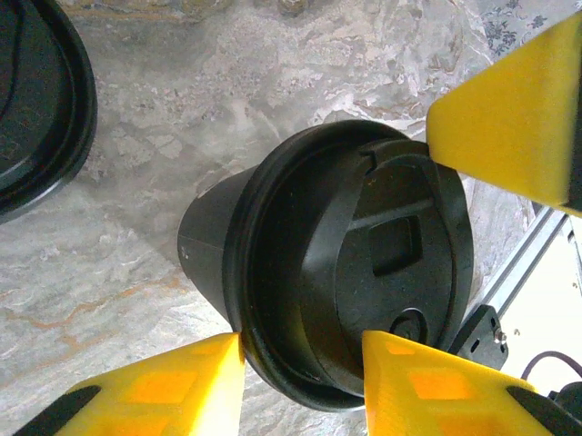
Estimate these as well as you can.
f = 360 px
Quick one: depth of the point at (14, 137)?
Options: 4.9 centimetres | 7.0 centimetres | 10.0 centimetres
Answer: 10.0 centimetres
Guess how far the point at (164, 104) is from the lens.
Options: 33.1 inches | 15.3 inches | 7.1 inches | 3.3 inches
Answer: 7.1 inches
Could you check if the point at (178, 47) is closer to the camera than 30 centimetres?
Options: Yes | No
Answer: Yes
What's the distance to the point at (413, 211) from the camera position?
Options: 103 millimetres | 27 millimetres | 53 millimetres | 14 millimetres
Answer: 103 millimetres
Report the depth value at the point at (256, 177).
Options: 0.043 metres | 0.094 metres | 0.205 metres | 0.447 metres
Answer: 0.094 metres
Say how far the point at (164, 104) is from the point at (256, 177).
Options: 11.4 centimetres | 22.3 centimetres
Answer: 11.4 centimetres
